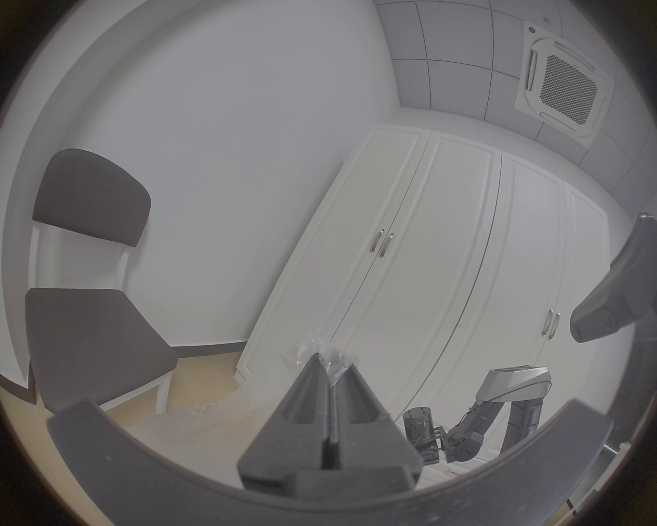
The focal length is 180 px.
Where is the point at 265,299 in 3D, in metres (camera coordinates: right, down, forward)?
(-0.431, 0.247, 1.171)

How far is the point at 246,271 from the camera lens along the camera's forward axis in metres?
0.961

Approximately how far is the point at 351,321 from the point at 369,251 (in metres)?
0.299

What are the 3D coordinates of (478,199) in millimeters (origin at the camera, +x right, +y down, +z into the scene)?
(645, -277, 591)

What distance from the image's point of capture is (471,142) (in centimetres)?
62.8

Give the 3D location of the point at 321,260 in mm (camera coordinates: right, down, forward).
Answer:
(-30, -17, 822)

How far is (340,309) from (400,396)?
16.47 inches

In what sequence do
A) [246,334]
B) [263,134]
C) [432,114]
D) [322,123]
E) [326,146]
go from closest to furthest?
1. [263,134]
2. [322,123]
3. [326,146]
4. [246,334]
5. [432,114]

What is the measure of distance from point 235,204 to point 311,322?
2.112 feet

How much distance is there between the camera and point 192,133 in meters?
0.454

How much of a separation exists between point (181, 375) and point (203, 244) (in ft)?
2.274

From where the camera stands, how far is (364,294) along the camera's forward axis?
2.305 ft

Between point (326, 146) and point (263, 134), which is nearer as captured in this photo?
point (263, 134)

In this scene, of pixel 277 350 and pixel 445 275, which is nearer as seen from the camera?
pixel 445 275

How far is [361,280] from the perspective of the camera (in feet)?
2.369

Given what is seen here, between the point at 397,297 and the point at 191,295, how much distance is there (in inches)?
36.76

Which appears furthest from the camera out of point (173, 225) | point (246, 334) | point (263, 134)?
point (246, 334)

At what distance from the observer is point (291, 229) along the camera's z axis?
111.9cm

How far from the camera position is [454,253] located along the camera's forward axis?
596mm

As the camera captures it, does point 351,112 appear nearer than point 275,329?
No

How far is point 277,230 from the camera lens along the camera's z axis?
1.025 metres

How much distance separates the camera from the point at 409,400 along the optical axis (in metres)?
0.521

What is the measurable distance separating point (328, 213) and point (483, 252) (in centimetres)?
71.3
